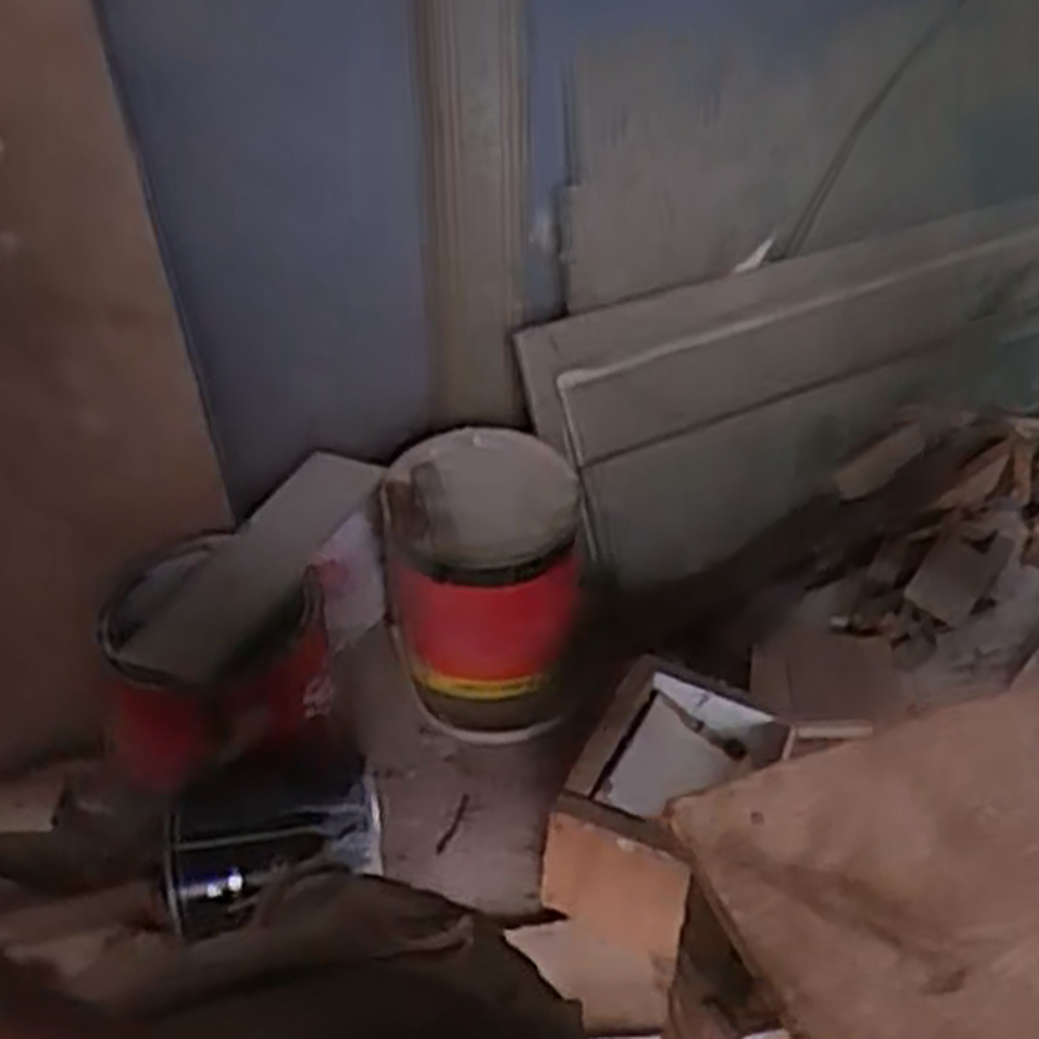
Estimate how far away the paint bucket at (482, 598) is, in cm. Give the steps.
Edges: (475, 427), (496, 732)
Real size ≈ 23.5 cm
Size in the image = sqrt((496 - 475)^2 + (732 - 427)^2) = 306 px
Focal length ≈ 1250 px
Distance = focal length * real size / size in the image = 1250 * 23.5 / 306 = 96.0 cm
